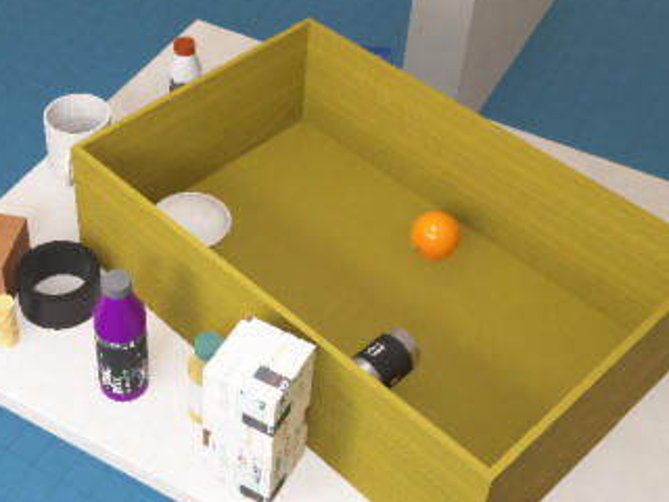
Query: What's the depth to the box @ (256, 411)?
[A] 201.3 centimetres
[B] 104.7 centimetres
Result: [B] 104.7 centimetres
Query: depth of the bottle @ (120, 339)
[A] 115.3 centimetres
[B] 199.6 centimetres
Result: [A] 115.3 centimetres
Query: Estimate the distance from the camera to the point at (352, 237).
[A] 143.4 centimetres
[B] 84.2 centimetres
Result: [A] 143.4 centimetres
Query: does the point at (358, 126) sit further than 90 centimetres away from the lens
[A] Yes
[B] No
Result: [A] Yes
Query: So how far away from us is the point at (387, 360) in this picture?
[A] 123.5 centimetres
[B] 214.8 centimetres
Result: [A] 123.5 centimetres
Query: how much deeper in the frame is the point at (182, 172) than the point at (254, 362)
[A] 18.8 centimetres
[B] 26.9 centimetres
[C] 38.6 centimetres
Result: [C] 38.6 centimetres
Query: Find the real distance, not the image one, between the bottle @ (120, 339) and the point at (396, 500).
[A] 66.4 centimetres
[B] 31.9 centimetres
Result: [B] 31.9 centimetres
